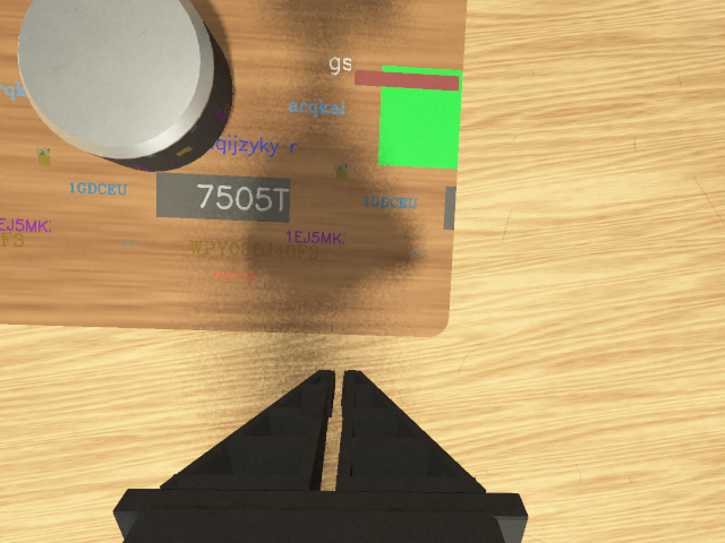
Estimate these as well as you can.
The forward distance from the fingertips along the gripper's pointing direction to the spot at 265,317 is 6.3 cm.
In the wrist camera image, pointing straight at the can requires the gripper to move up.
The fingertips would come level with the can after a forward move of 6.3 cm.
Of the spot at 563,70 and the spot at 53,96, the one the claw is nearest to is the spot at 53,96.
The TCP must translate sideways to align with the can, by 9.5 cm to the left.
